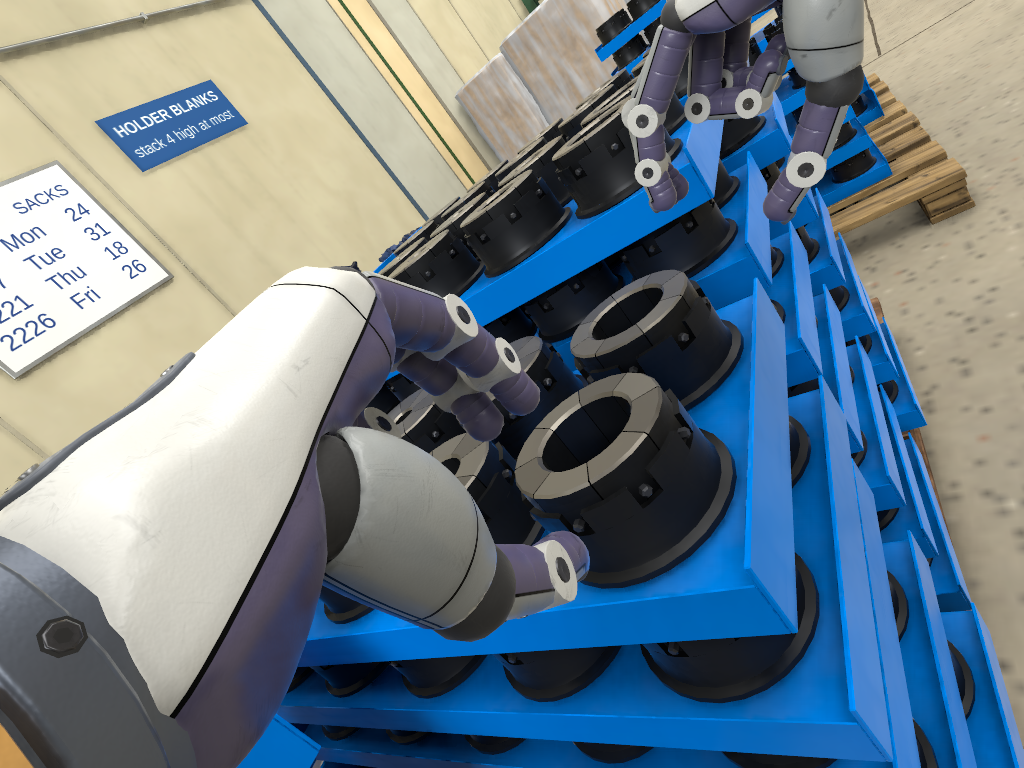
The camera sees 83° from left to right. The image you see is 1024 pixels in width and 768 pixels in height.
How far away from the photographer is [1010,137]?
1.499 metres

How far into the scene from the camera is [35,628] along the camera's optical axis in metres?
0.054

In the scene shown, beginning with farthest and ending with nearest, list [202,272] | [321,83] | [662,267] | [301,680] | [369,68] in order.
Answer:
[369,68] > [321,83] > [202,272] > [301,680] > [662,267]

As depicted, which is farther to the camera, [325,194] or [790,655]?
[325,194]

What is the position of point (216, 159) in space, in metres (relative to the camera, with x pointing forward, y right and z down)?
(3.332, -1.708, -1.298)

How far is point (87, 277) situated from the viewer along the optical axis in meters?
2.672

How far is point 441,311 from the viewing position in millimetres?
167

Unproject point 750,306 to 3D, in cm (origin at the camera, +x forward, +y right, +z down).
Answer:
(42.2, 17.5, -5.7)

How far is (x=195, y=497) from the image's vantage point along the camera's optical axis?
0.240 ft

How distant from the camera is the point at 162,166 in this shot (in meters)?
3.092

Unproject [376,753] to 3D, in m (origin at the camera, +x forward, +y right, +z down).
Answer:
(0.597, -0.140, 0.382)

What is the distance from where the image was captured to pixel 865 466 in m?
0.607

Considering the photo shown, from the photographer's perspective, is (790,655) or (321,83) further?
(321,83)

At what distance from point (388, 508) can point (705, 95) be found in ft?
0.969

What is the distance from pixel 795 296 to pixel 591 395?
328 mm

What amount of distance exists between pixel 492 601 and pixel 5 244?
10.754 ft

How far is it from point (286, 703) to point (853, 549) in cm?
55.1

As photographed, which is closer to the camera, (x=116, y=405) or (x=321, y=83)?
(x=116, y=405)

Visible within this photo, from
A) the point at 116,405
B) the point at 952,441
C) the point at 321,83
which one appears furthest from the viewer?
the point at 321,83

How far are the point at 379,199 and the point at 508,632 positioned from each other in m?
4.216

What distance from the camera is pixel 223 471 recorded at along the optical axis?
7.7cm

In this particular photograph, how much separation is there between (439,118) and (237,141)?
198.4 centimetres

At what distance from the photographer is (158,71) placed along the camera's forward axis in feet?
10.598
